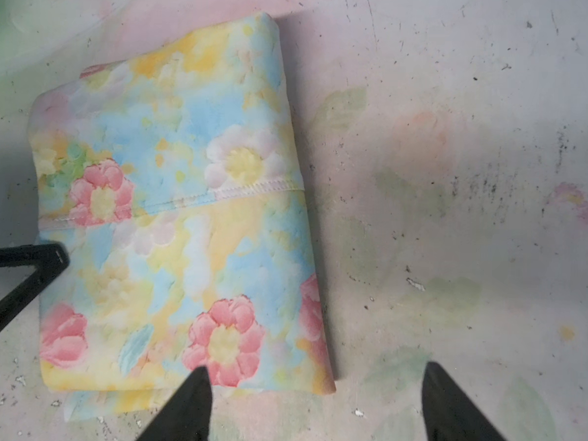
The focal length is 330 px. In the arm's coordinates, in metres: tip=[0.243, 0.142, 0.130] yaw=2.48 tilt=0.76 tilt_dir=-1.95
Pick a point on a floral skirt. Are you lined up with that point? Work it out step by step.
Floral skirt: pixel (178, 199)
Spot straight below the gripper: (355, 327)
Gap right in the picture ≈ -0.103 m
Gap up in the picture ≈ 0.072 m
Picture right, in the arm's axes = (cos(yaw), sin(yaw)) = (cos(2.48), sin(2.48)) = (-0.789, 0.614)
Picture up, in the arm's axes = (-sin(yaw), cos(yaw)) = (-0.614, -0.789)
Move = gap right * picture right + gap up * picture up = -0.103 * (-0.789, 0.614) + 0.072 * (-0.614, -0.789) = (0.037, -0.120) m
Target = tip + move = (0.243, 0.142) + (0.037, -0.120) = (0.280, 0.022) m
Distance to move = sqrt(0.037^2 + (-0.120)^2) = 0.126 m
Lined up (within 0.02 m)? 0.126 >= 0.02, so no
